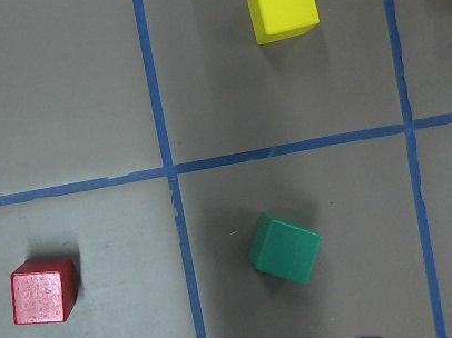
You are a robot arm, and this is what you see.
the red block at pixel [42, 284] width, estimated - 6 cm
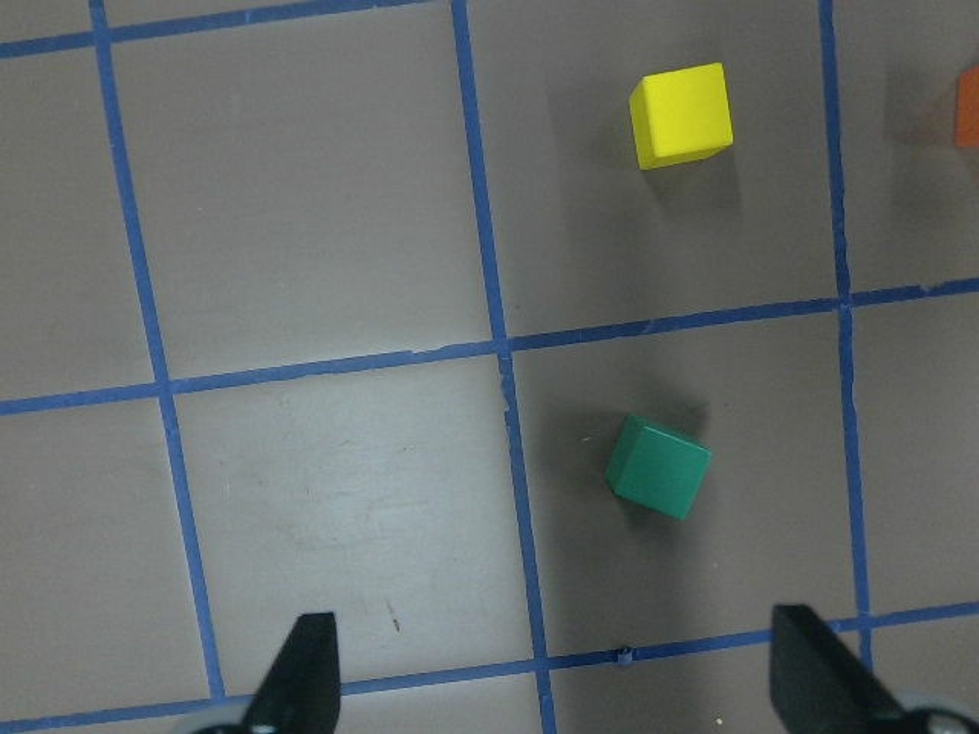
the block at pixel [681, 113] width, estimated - 6 cm
